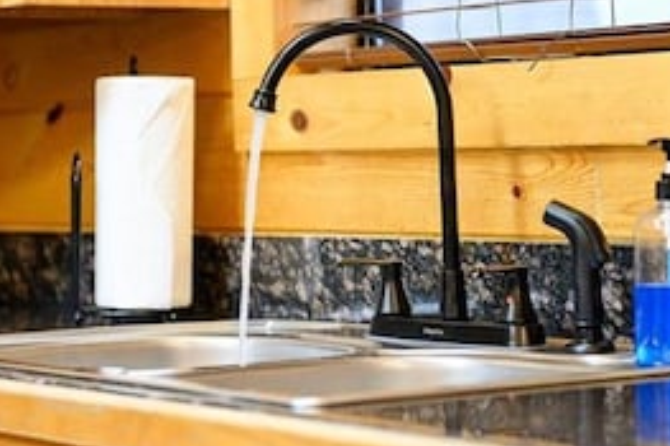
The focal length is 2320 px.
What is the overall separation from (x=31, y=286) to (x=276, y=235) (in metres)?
0.56

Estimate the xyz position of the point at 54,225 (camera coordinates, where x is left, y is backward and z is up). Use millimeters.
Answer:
(381, -3149, -3)

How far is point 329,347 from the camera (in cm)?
241

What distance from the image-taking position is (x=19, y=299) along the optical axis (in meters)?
3.21

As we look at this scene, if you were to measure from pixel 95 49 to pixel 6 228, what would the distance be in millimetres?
330

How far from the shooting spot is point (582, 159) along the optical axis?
7.75 ft

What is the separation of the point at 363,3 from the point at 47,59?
0.59 meters

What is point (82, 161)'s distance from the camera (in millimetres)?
3093

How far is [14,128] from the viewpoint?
3.25m

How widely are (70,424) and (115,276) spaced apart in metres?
0.78

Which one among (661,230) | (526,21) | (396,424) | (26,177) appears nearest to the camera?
(396,424)

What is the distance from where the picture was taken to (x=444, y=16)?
8.69 feet

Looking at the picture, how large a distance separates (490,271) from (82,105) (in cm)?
88

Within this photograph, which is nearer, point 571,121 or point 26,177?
point 571,121

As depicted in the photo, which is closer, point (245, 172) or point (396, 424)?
point (396, 424)

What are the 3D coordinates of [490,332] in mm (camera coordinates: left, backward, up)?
(-152, -2267, -107)

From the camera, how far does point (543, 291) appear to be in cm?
240

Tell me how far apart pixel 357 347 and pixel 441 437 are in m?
0.76

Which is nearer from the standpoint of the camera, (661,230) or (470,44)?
(661,230)

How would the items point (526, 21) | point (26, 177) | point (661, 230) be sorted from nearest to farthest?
point (661, 230)
point (526, 21)
point (26, 177)

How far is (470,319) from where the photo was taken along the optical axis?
235 centimetres

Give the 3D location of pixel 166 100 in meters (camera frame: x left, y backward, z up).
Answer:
(0.20, -2.74, 0.14)

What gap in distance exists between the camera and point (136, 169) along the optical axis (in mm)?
2727
